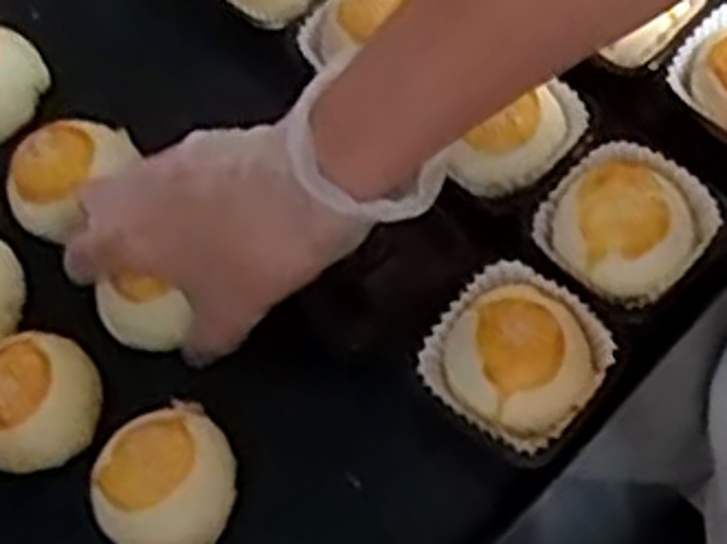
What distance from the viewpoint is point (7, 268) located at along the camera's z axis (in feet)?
1.905

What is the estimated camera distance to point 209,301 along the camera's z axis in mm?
515

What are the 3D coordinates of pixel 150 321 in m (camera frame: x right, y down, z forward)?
(-0.090, 0.021, 0.559)

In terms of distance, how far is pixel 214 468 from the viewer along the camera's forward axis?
1.706 feet

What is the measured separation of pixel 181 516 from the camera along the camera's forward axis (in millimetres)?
512

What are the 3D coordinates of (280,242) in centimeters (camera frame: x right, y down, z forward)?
(-3.1, -1.1, 49.0)

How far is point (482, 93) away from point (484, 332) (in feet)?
0.392

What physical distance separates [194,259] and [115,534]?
0.114 metres

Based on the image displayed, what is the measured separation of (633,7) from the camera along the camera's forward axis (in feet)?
1.319

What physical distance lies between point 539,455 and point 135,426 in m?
0.163

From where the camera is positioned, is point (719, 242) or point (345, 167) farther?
point (719, 242)

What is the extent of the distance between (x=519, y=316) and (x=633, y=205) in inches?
2.62

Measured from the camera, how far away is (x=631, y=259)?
517 millimetres

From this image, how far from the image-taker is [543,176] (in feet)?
1.841

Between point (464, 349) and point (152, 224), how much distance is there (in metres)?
0.134

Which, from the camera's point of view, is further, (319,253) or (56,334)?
(56,334)

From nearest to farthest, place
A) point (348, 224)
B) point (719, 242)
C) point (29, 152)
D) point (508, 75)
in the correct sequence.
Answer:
point (508, 75) < point (348, 224) < point (719, 242) < point (29, 152)

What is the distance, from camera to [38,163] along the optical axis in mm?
594

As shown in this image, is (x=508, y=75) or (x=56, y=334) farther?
(x=56, y=334)

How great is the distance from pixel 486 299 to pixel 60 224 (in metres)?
0.196

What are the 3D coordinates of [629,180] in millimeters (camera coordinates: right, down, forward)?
(111, -38, 527)

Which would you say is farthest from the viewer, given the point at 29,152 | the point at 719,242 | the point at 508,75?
the point at 29,152

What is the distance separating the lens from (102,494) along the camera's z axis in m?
0.521
